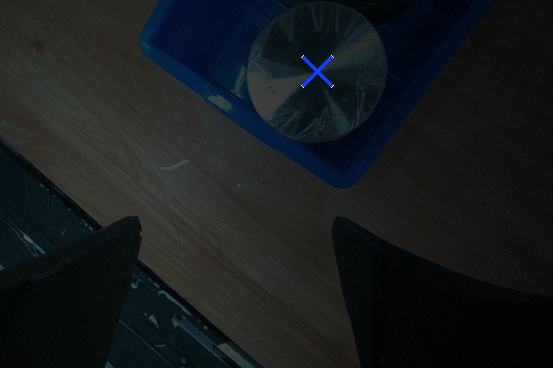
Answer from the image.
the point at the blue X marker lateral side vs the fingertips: Right
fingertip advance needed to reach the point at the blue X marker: 6 cm
